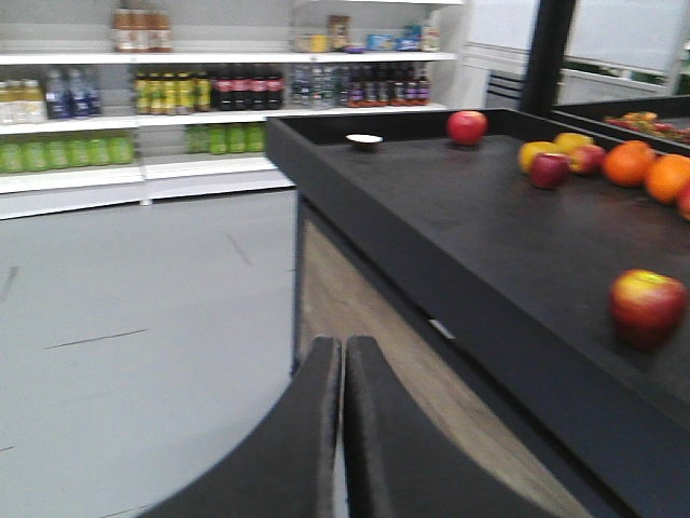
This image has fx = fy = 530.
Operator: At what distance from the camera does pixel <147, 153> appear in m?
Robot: 3.11
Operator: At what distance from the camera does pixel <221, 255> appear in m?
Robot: 2.32
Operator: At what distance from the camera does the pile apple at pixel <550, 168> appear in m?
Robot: 1.06
